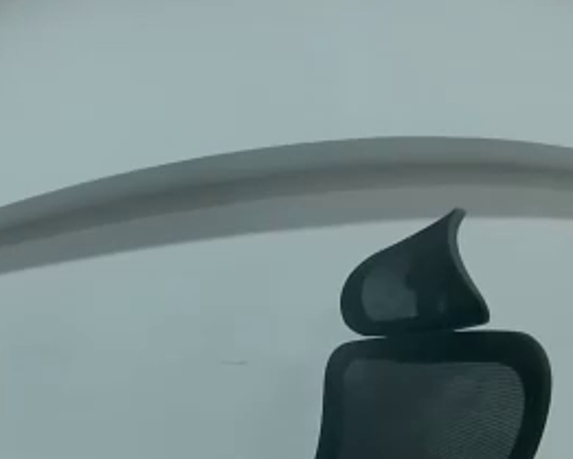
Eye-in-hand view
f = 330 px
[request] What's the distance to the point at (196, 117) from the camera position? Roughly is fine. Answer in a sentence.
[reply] The camera is separated from the point at (196, 117) by 81 centimetres.
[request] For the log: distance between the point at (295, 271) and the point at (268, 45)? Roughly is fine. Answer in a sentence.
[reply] The actual distance between the point at (295, 271) and the point at (268, 45) is close to 61 centimetres.
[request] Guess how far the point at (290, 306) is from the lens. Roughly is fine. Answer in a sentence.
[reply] In this image, the depth of the point at (290, 306) is roughly 84 centimetres.
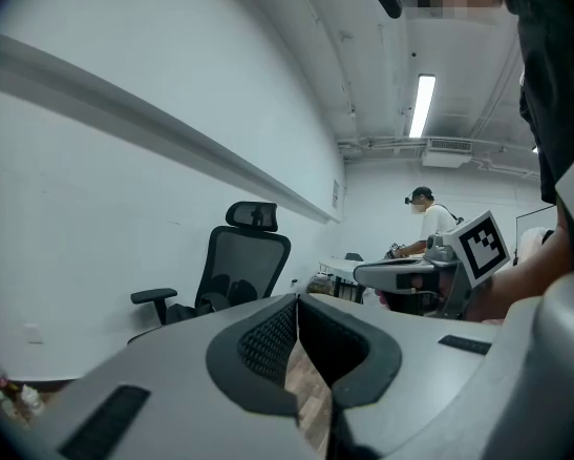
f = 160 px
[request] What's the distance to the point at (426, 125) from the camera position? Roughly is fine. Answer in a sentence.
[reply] The camera is separated from the point at (426, 125) by 184 centimetres.
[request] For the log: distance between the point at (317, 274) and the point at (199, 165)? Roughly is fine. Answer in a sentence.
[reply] The actual distance between the point at (317, 274) and the point at (199, 165) is close to 248 centimetres.
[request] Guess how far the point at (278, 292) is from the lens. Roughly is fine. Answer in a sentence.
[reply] In this image, the depth of the point at (278, 292) is roughly 176 centimetres.
